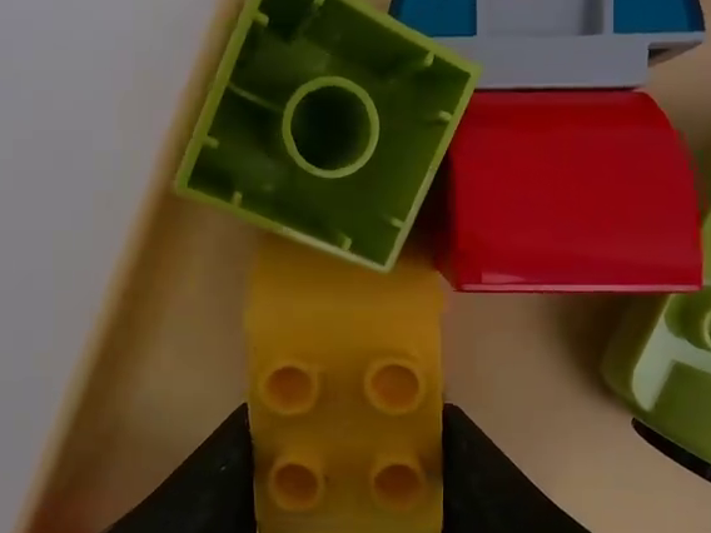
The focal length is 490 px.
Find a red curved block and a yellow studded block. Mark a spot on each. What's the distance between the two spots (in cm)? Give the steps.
Red curved block: pixel (573, 194), depth ~ 6.3 cm
Yellow studded block: pixel (346, 388), depth ~ 7.5 cm
Offset in the image plane ~ 4.1 cm
Depth offset = 7.5 - 6.3 = 1.2 cm
Distance = sqrt(offset in the image plane**2 + depth offset**2) = sqrt(4.1**2 + 1.2**2) = 4.3 cm
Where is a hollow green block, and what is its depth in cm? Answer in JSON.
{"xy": [331, 125], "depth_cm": 7.5}
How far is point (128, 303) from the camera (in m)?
0.095
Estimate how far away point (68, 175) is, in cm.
10.0
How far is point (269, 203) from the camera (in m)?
0.070
